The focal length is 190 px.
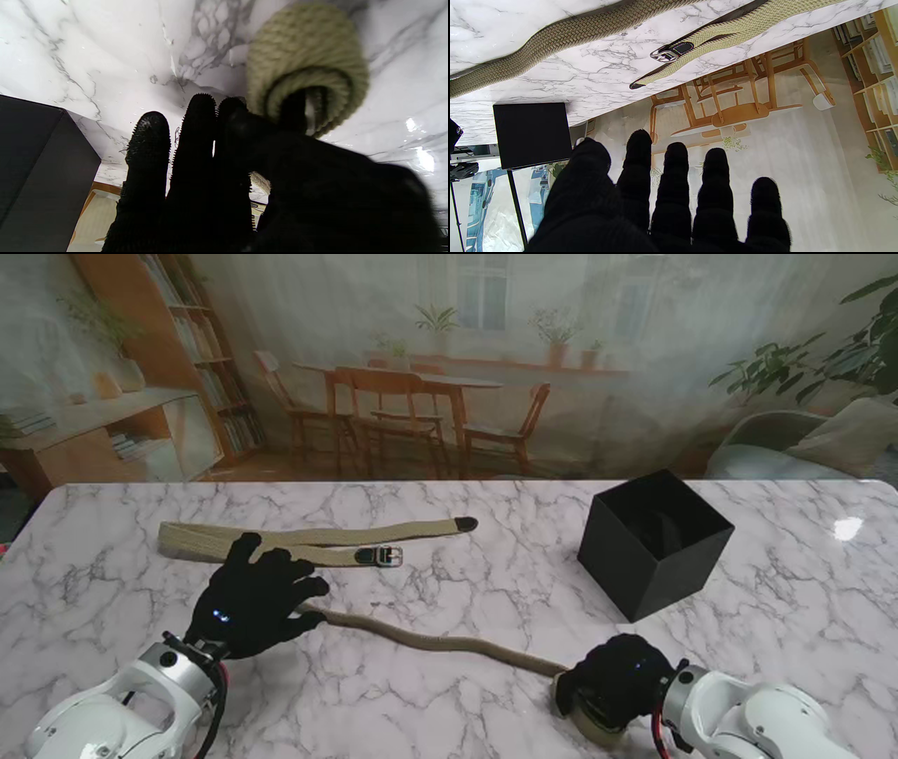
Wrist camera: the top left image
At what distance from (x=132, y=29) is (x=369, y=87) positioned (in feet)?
0.42

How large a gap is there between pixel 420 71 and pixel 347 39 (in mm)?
51

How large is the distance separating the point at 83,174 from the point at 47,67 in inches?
6.03

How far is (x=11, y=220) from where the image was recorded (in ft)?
0.40

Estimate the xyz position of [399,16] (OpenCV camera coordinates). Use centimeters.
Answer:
(7.0, -4.3, 7.2)

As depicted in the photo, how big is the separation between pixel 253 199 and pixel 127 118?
35.9 cm

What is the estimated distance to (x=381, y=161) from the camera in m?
0.19

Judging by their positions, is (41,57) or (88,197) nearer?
(41,57)

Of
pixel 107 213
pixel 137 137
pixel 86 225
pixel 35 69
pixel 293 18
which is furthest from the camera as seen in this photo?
pixel 107 213

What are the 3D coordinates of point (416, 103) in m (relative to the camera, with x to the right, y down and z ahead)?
(0.120, -0.015, 0.114)

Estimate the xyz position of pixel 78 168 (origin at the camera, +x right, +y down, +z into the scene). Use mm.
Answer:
(-155, 44, 209)

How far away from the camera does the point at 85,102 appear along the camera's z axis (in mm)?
146

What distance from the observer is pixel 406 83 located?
10.1 centimetres

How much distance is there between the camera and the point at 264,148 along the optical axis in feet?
0.23

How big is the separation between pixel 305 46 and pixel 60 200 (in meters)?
0.24

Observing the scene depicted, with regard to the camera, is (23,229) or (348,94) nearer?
(348,94)

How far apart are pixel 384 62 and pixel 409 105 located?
1.90 inches

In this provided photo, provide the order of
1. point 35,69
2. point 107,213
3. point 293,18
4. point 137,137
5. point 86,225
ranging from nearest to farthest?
point 293,18, point 137,137, point 35,69, point 86,225, point 107,213

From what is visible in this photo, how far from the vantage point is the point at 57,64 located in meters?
0.11

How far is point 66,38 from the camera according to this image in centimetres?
9.5

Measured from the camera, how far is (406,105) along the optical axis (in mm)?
116

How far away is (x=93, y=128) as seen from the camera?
7.27 inches
